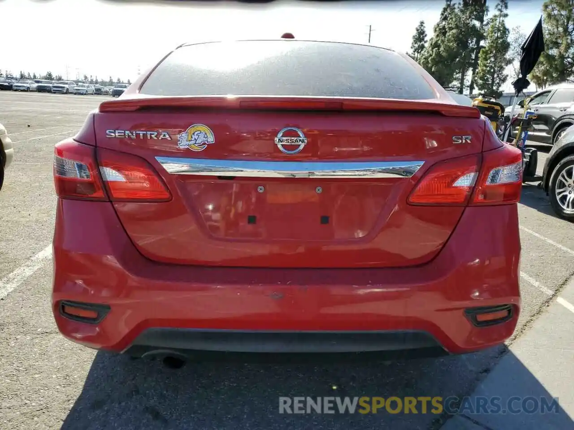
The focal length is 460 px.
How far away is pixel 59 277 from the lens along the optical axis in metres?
1.79

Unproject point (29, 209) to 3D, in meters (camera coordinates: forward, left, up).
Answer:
(5.29, 2.98, 0.07)

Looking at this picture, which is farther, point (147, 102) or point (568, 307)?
point (568, 307)

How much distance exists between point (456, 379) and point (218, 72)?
6.58 ft

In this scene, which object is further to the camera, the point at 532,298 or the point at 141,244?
the point at 532,298

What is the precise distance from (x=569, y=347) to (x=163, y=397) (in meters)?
2.38

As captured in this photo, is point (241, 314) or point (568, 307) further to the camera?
point (568, 307)

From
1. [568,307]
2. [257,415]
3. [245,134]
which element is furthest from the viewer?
[568,307]

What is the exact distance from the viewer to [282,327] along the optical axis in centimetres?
171

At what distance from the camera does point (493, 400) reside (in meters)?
2.26

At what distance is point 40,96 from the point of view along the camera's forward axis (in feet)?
161

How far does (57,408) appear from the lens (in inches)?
82.3

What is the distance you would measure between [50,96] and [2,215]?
55287 millimetres

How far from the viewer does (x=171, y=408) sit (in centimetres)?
213

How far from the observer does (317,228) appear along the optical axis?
1744 millimetres

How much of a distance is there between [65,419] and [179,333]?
0.80 m

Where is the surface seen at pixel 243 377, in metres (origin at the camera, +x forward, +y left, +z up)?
(2.37, 0.23, -0.85)

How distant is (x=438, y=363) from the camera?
2572 millimetres

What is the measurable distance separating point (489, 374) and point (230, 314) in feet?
5.25

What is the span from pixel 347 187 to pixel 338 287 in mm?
380

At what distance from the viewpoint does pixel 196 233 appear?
1729 mm

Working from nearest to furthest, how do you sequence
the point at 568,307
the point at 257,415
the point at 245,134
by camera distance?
the point at 245,134, the point at 257,415, the point at 568,307

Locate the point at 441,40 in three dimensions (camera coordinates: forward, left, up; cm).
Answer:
(5500, -1869, 2102)
